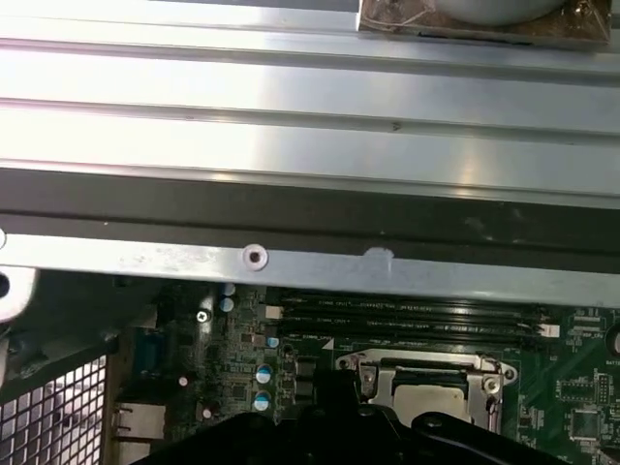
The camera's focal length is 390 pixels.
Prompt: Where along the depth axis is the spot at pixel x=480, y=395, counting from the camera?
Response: The spot at pixel x=480, y=395 sits about 8.2in away.

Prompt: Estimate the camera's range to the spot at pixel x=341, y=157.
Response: It's about 9.8in away.

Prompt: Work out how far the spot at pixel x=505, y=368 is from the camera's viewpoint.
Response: 8.5in, roughly.

